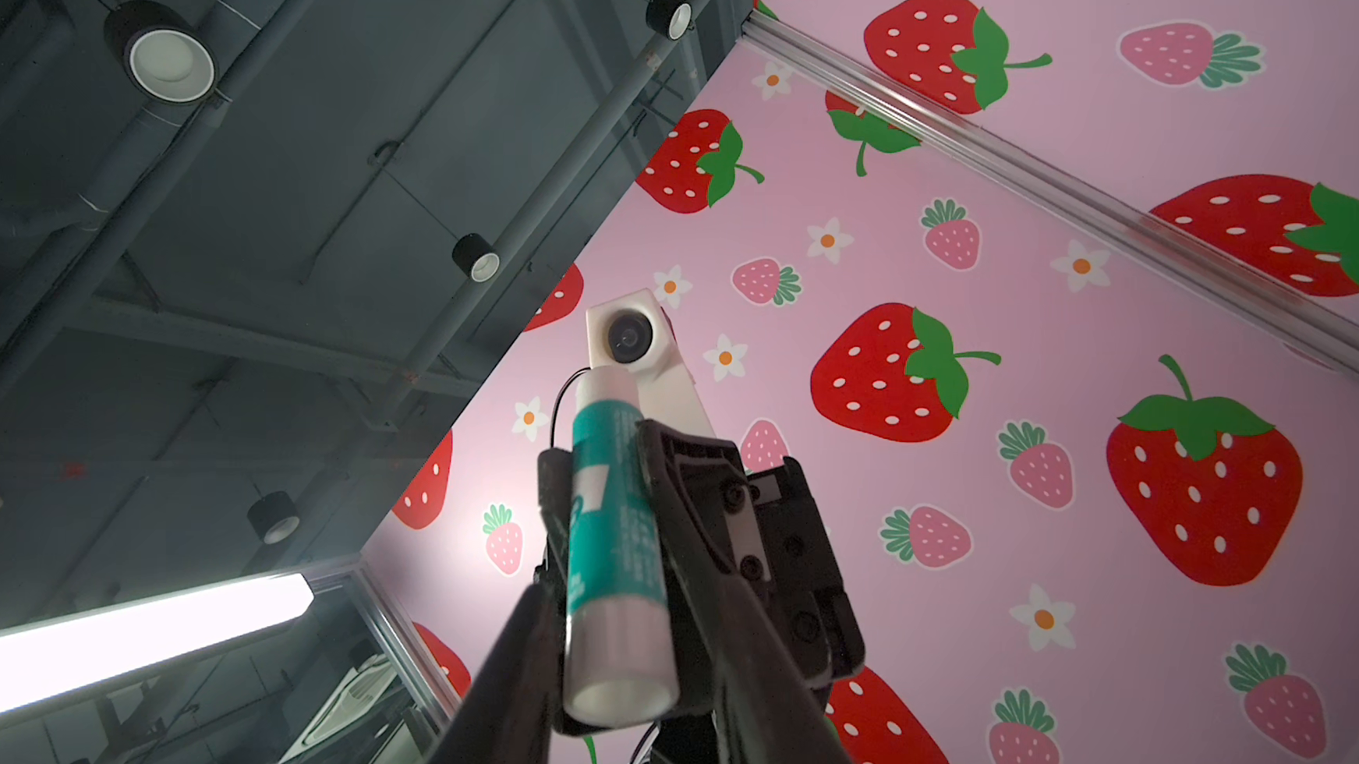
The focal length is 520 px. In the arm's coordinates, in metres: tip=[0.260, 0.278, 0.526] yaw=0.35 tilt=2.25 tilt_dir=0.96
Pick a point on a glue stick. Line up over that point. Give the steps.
Glue stick: at (611, 544)
Where the gripper would land: (634, 613)
Error right in the picture ≈ 0.006 m, ignoring height (the point only appears left of the landing spot because of the viewpoint)
Error up in the picture ≈ 0.004 m
Picture right, in the arm's axes = (cos(yaw), sin(yaw)) = (cos(0.35), sin(0.35)) = (0.939, 0.343)
Picture up, in the arm's axes = (-sin(yaw), cos(yaw)) = (-0.343, 0.939)
Move = error right × picture right + error up × picture up = 0.006 × (0.939, 0.343) + 0.004 × (-0.343, 0.939) = (0.004, 0.006) m
Target = tip + move = (0.260, 0.278) + (0.004, 0.006) = (0.264, 0.284) m
Length of the move = √(0.004² + 0.006²) = 0.007 m
Lined up before the move (within 0.02 m)? 0.007 < 0.02, so yes
